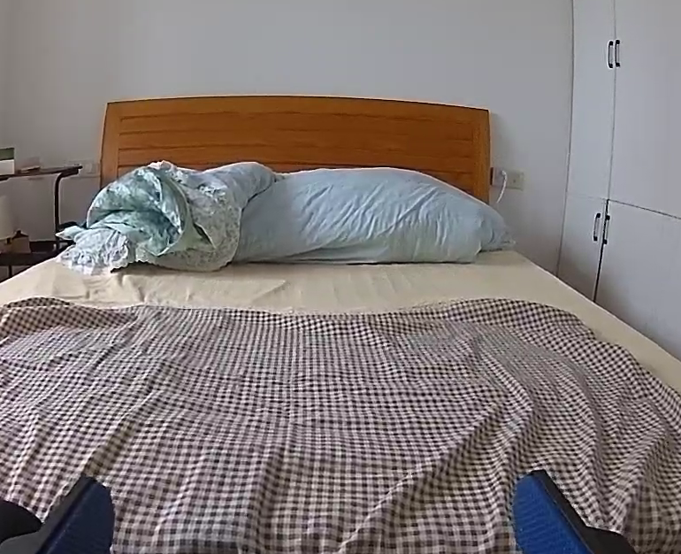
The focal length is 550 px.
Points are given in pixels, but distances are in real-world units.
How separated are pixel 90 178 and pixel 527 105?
202.7cm

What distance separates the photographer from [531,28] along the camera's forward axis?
230.4 centimetres

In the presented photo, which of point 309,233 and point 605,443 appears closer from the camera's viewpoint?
point 605,443

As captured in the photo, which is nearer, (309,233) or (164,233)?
(164,233)

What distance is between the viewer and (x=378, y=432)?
2.374ft

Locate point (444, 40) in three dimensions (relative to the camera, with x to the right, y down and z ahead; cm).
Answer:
(48.0, -109.0, 230.8)

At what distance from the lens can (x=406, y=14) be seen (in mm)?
2274

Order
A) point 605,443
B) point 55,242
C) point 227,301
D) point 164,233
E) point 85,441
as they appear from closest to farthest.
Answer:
point 85,441
point 605,443
point 227,301
point 164,233
point 55,242

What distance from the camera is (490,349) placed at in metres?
1.044

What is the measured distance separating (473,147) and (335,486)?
203.5 centimetres

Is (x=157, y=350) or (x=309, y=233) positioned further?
(x=309, y=233)

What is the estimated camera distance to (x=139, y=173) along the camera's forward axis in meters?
1.552

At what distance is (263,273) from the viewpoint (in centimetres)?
159.8

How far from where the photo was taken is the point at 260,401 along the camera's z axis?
796 millimetres

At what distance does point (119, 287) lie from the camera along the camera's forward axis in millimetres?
1390

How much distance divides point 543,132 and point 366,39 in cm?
92.8

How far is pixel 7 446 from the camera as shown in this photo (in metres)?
0.568

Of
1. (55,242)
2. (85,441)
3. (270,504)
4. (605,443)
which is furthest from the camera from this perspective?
(55,242)

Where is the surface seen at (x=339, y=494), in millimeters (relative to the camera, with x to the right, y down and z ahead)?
(0, 236, 563)

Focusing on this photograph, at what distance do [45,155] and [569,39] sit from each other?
2574 mm

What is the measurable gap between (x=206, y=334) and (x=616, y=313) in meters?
1.654

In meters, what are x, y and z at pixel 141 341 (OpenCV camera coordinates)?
(-0.368, 0.115, 0.961)

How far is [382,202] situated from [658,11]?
50.60 inches
